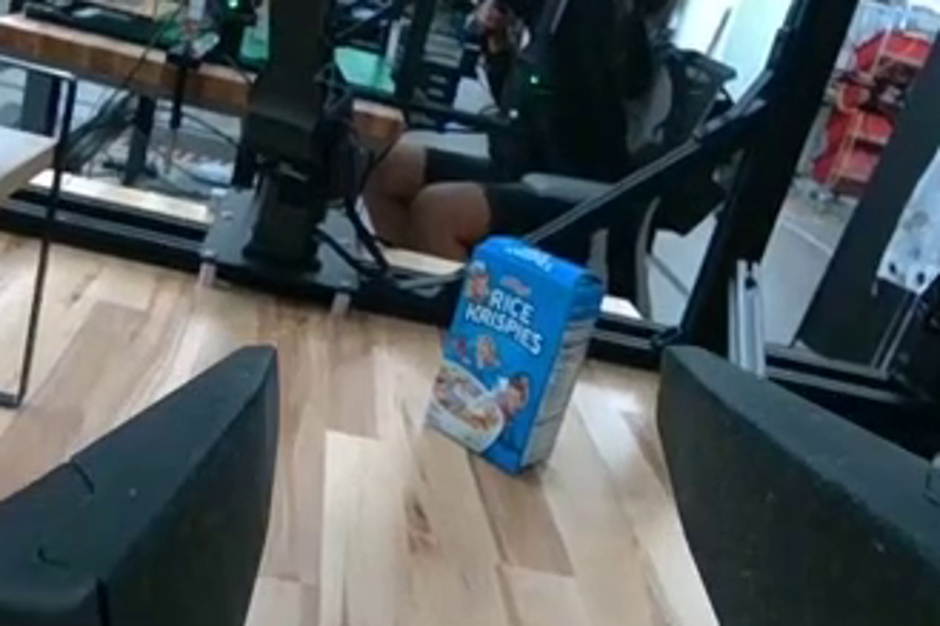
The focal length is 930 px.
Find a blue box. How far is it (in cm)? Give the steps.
Pixel: (512, 355)
Edge pixels: (479, 453), (546, 253)
Apparent span = √((546 - 479)² + (453 - 253)²) = 211 px
True span ≈ 13.1 cm
Distance from the camera = focal length × true span / apparent span = 930 × 13.1 / 211 = 57.7 cm
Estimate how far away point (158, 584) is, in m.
0.07
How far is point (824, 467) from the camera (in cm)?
7.5
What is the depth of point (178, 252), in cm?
73.9
